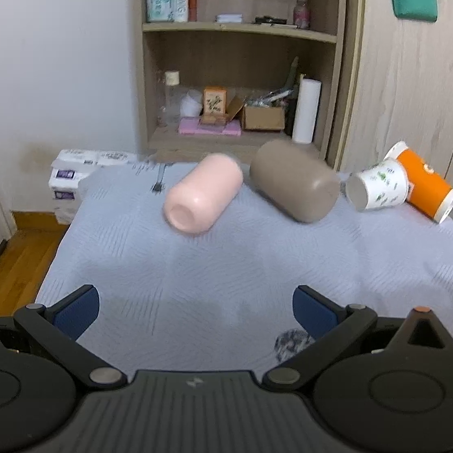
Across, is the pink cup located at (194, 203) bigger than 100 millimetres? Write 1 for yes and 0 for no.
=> 0
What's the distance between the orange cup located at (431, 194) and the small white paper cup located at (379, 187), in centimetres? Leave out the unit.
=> 11.2
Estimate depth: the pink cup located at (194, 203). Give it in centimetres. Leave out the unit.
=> 31.5
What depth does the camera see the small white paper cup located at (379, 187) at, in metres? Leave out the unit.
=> 0.358
